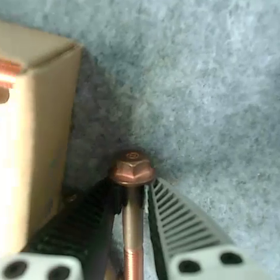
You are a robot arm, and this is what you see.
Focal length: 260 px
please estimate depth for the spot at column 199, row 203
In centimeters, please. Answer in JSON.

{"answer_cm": 13.7}

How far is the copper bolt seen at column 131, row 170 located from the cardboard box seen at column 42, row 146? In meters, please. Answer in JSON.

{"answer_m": 0.042}

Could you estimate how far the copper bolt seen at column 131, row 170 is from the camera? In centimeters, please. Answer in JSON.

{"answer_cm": 10.9}

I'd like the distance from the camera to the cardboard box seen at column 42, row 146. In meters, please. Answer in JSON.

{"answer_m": 0.076}

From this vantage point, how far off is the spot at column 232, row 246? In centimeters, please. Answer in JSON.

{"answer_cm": 8.0}

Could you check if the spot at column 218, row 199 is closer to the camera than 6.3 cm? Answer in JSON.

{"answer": false}

